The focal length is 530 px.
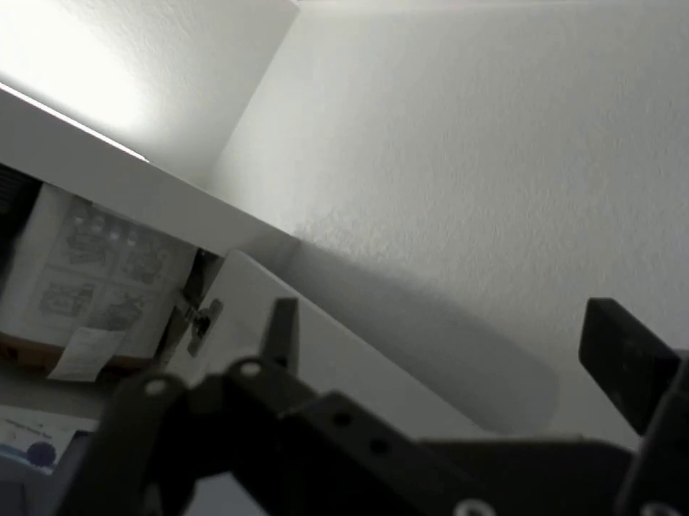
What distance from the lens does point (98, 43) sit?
0.76 metres

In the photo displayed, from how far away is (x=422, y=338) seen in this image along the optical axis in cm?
45.9

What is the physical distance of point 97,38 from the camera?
75.3cm

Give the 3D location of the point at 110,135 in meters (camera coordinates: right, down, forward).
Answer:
(-0.361, -0.189, 0.812)

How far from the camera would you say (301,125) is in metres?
0.74

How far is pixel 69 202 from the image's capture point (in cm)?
52.3

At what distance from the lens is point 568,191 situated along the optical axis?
0.41 m

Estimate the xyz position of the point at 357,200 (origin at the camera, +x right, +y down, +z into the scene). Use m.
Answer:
(0.015, -0.064, 0.586)

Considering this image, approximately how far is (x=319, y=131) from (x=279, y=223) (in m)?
0.13

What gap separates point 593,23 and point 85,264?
534 millimetres

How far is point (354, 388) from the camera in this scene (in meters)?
0.40

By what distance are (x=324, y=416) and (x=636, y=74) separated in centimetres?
40.7

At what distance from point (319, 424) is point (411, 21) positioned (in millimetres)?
633

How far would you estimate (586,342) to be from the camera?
6.24 inches

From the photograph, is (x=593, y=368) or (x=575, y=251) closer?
(x=593, y=368)

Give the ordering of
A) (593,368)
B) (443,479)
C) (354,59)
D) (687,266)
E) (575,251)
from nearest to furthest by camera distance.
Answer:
(443,479) → (593,368) → (687,266) → (575,251) → (354,59)

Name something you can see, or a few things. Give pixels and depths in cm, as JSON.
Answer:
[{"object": "white package", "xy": [85, 280], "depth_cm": 56.1}, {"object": "white cabinet door", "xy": [344, 366], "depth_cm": 41.0}, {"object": "bright glow", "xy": [42, 58], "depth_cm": 73.2}, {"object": "metal hinge", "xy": [205, 328], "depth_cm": 54.9}]

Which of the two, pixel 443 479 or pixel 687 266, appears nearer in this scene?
pixel 443 479
